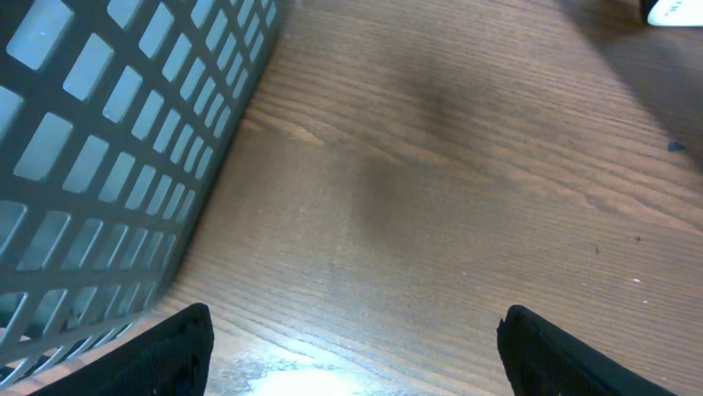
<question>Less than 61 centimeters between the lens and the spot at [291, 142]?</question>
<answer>Yes.</answer>
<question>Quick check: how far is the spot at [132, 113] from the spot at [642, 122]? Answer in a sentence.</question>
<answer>Taking depth into account, the spot at [132, 113] and the spot at [642, 122] are 41.0 centimeters apart.</answer>
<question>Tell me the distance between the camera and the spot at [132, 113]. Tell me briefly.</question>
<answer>The camera depth at the spot at [132, 113] is 17.6 centimeters.</answer>
